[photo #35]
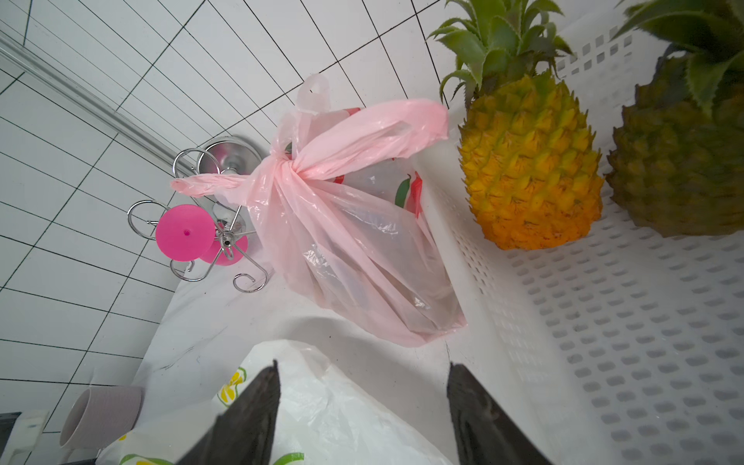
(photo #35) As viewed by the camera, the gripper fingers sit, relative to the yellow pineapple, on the left.
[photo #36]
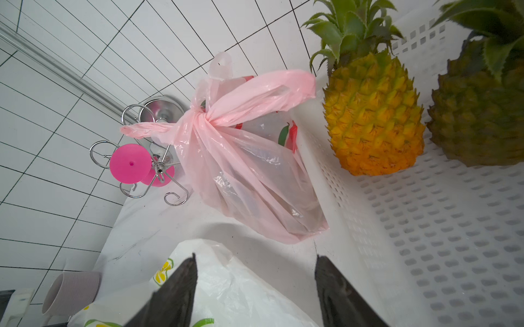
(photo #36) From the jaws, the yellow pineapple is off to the right as seen in the photo.
